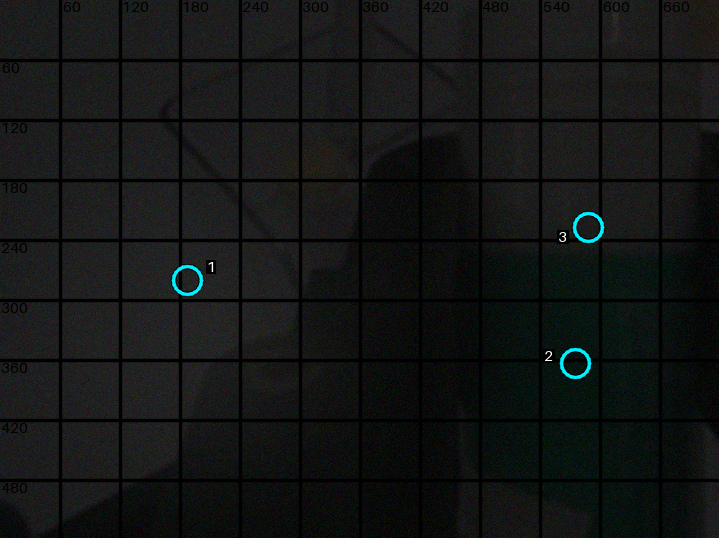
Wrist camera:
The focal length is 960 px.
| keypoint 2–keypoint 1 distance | 26.1 centimetres. |
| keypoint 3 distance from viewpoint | 8.8 centimetres. |
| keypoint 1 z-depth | 33.7 centimetres. |
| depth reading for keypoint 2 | 8.8 centimetres. |
